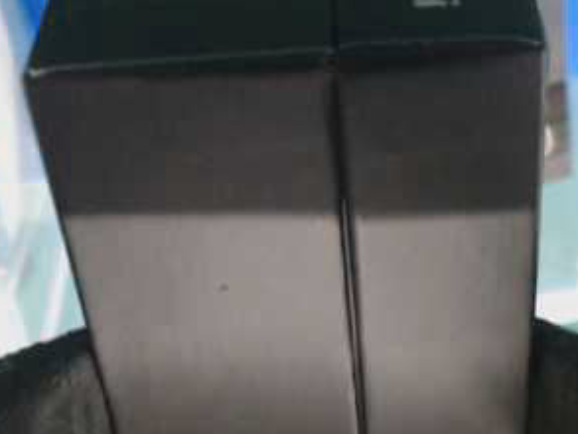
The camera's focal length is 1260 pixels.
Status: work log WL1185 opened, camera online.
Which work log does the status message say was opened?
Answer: WL1185
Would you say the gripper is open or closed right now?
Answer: Can't tell for sure
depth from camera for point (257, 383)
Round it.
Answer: about 14 centimetres
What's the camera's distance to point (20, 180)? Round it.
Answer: about 39 centimetres
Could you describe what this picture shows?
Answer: A close-up of two dark, box-like shapes side by side with a narrow gap between them, with dark textured material at the lower corners and a blurry, bright blue and white background.
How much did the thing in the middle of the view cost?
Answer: The photo can't tell me its price.
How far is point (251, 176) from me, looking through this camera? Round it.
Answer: about 13 centimetres
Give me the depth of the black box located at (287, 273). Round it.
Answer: about 13 centimetres
